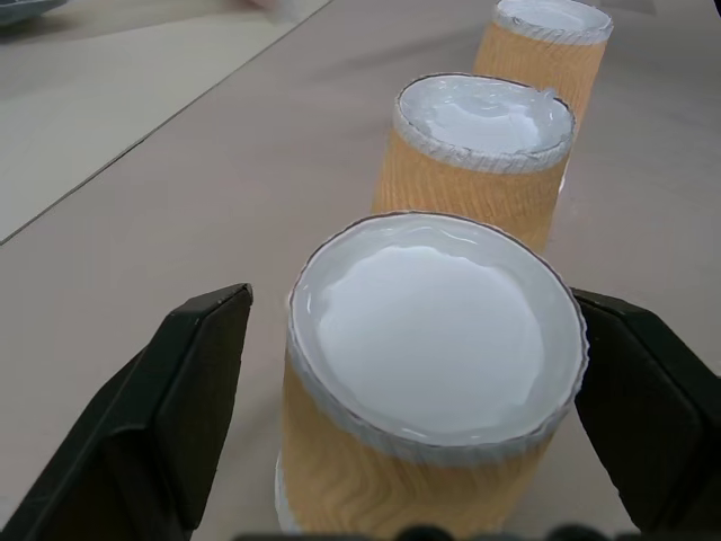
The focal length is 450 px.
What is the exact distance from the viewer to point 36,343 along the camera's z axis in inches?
6.34

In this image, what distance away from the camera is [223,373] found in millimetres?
81

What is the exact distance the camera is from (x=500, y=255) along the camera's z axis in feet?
0.30

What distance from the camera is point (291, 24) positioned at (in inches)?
15.97

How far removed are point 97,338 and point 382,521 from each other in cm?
13.4

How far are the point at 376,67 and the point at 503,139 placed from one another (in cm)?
26.1

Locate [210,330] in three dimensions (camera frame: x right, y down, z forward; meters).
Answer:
(-0.025, 0.010, 0.076)

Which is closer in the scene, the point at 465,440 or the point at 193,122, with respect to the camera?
the point at 465,440

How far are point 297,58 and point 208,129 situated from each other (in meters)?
0.12

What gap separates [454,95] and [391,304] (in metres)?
0.09

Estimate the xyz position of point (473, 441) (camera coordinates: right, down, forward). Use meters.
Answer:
(0.016, 0.024, 0.064)

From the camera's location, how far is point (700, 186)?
26.1 centimetres

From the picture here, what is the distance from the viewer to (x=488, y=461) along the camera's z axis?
0.07 m

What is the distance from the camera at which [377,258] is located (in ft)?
0.29

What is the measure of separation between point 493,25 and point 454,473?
0.20 metres

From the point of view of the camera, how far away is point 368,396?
2.74 inches

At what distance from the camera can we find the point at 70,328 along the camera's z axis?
0.17 meters

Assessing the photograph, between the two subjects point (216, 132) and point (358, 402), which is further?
point (216, 132)

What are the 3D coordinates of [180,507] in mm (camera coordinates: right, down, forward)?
(-26, 35, 65)

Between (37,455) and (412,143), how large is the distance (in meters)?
0.14

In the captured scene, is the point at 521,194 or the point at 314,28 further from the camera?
the point at 314,28

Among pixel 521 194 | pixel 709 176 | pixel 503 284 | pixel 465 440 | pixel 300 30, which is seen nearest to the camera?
pixel 465 440

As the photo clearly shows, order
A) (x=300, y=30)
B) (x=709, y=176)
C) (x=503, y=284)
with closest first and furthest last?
(x=503, y=284) < (x=709, y=176) < (x=300, y=30)
